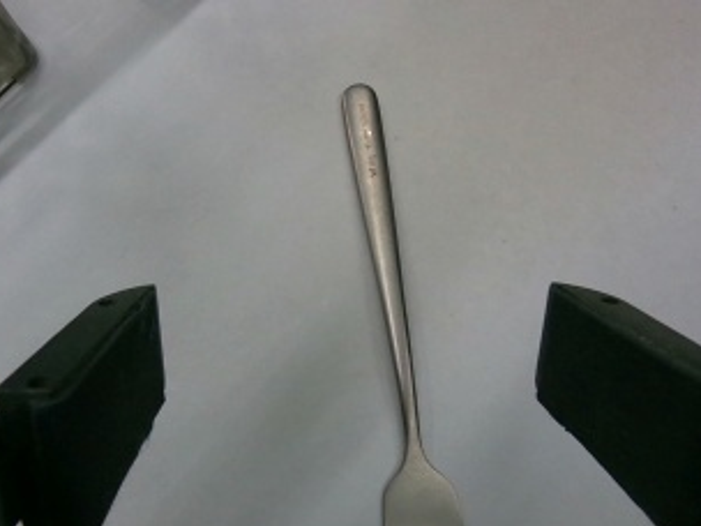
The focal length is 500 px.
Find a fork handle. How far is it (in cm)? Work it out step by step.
Pixel: (360, 104)
Opposite edges: (357, 87), (417, 448)
Span in the image = sqrt((417 - 357)**2 + (448 - 87)**2) = 366 px
Physical span ~ 12.8 cm
Distance = focal length * physical span / span in the image = 500 * 12.8 / 366 = 17.5 cm
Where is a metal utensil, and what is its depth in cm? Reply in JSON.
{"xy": [420, 513], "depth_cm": 15.1}
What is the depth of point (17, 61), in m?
0.18
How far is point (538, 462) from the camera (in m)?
0.15
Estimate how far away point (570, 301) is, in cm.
8.9
